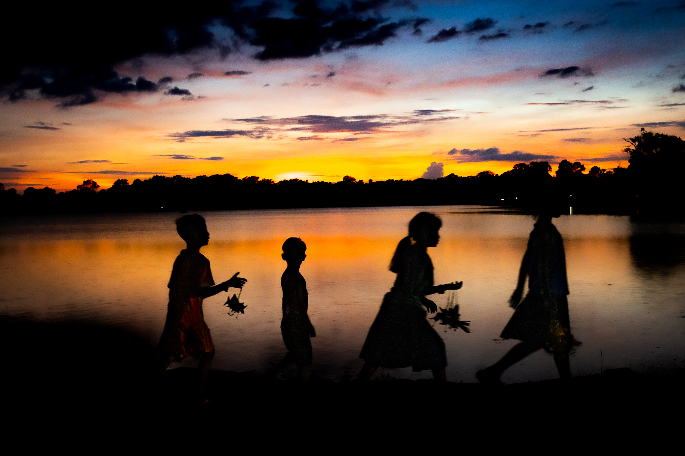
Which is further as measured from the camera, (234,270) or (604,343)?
(234,270)

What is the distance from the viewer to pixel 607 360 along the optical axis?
9.54 m

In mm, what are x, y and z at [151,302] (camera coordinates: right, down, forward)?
(-5602, 2205, 17206)

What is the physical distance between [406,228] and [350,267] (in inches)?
1748

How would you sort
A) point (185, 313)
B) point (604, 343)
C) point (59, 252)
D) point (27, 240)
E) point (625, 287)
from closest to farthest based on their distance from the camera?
1. point (185, 313)
2. point (604, 343)
3. point (625, 287)
4. point (59, 252)
5. point (27, 240)

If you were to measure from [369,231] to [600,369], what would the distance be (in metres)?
53.0

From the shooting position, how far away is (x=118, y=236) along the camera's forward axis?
203ft

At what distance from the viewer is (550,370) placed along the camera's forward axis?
8648 millimetres

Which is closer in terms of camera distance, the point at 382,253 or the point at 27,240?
the point at 382,253

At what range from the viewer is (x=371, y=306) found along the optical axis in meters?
15.6

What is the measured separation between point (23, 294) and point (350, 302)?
36.6ft

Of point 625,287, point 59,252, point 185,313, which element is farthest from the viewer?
point 59,252

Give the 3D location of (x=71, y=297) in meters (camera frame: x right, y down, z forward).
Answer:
(-8.55, 2.20, 18.54)

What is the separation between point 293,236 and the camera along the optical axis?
58.2 m

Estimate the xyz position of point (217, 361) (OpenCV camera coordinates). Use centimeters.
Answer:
(-215, 230, 1004)

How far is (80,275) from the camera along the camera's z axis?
24704mm

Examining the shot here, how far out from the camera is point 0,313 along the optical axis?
15.9 meters

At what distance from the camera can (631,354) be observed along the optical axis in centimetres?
991

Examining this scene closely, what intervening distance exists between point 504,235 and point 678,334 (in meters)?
39.2

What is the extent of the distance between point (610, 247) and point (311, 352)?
32.5 meters

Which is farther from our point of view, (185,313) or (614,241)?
(614,241)

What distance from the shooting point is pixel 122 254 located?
36.1 metres

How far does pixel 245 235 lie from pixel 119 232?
67.5 ft
